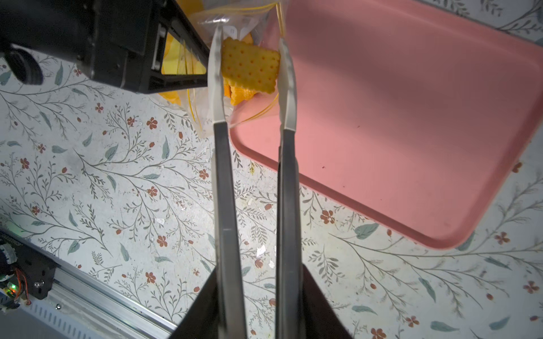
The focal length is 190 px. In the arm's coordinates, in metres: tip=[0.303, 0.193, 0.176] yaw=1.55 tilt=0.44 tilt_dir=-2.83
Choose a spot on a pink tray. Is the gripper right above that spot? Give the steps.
Pink tray: at (421, 101)
Spot straight below the gripper: (283, 200)
Gap right in the image ~ 0.159 m
Gap up in the image ~ 0.114 m
Image right, in the arm's axes = (cos(yaw), sin(yaw)) = (cos(1.55), sin(1.55)) = (0.021, 1.000)
Image up, in the arm's axes = (-sin(yaw), cos(yaw)) = (-1.000, 0.021)
Move = gap right * image right + gap up * image up = 0.159 * (0.021, 1.000) + 0.114 * (-1.000, 0.021) = (-0.111, 0.161) m
Goal = tip + move = (0.303, 0.193) + (-0.111, 0.161) = (0.192, 0.354) m
Length of the move = sqrt((-0.111)**2 + 0.161**2) = 0.196 m
Lined up (within 0.02 m)? 0.196 >= 0.02, so no
